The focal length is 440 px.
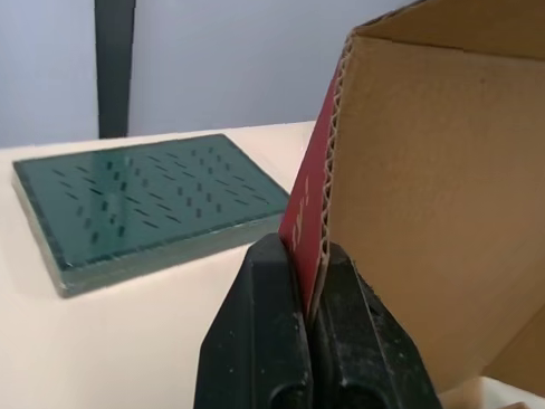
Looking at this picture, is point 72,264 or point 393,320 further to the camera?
point 72,264

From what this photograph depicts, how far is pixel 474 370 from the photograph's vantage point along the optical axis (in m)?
0.308

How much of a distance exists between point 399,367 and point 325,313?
0.48 inches

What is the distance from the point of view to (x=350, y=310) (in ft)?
0.220

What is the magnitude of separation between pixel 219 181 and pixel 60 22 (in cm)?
38.6

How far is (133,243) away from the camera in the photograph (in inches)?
13.90

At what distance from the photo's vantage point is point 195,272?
383 millimetres

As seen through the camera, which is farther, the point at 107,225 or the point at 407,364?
the point at 107,225

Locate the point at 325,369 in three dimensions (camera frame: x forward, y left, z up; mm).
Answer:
(61, -7, -23)

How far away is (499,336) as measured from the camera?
11.44 inches

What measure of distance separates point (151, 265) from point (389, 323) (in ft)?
1.056

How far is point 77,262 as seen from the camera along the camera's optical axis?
0.323m

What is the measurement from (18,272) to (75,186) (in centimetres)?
9.4

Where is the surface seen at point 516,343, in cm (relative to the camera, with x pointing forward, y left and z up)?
(29.8, -16.2, -9.2)

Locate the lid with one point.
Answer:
(449,161)

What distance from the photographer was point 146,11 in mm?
703

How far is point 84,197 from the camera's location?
1.271ft

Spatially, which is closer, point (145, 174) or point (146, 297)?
point (146, 297)
